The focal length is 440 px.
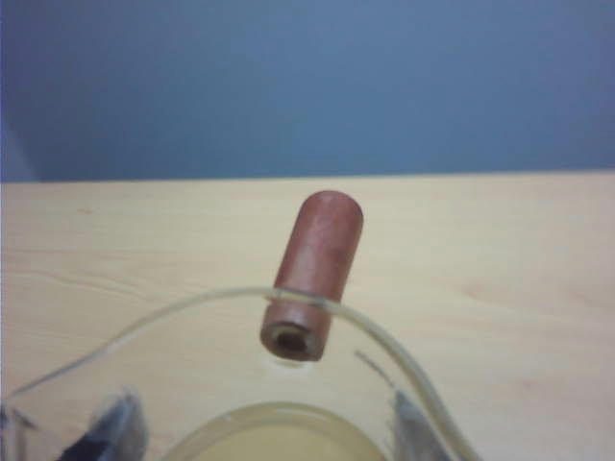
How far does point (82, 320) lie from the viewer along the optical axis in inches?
14.24

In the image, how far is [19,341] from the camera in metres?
0.351

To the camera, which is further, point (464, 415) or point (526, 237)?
point (526, 237)

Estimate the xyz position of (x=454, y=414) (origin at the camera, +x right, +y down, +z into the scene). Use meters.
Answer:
(0.077, 0.101, 0.240)

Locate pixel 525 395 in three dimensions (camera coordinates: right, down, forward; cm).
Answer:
(11.7, 9.2, 24.3)

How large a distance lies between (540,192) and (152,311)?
0.366 metres

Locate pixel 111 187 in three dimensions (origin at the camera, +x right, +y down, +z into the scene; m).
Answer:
(-0.276, -0.057, 0.602)

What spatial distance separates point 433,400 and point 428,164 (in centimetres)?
37.5

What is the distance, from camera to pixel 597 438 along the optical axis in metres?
0.217

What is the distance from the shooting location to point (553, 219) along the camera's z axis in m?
0.377

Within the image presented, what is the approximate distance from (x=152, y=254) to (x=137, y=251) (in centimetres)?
2.2

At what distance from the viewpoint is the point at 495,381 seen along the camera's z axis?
25.3 cm

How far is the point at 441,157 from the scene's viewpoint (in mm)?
555

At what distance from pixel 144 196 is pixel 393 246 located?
1.124 ft

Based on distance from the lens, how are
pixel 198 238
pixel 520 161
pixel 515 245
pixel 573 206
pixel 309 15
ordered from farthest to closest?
pixel 520 161, pixel 309 15, pixel 198 238, pixel 573 206, pixel 515 245

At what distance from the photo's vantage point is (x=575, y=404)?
0.234 metres

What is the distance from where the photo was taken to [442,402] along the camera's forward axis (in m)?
0.244

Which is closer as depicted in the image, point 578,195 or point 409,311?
point 409,311

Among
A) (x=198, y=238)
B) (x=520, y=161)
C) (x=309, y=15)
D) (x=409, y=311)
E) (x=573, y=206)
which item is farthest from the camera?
(x=520, y=161)

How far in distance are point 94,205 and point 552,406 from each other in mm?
537

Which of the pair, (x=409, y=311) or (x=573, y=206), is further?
(x=573, y=206)

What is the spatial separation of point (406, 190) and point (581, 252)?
0.175 metres

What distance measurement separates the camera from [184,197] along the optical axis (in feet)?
1.767
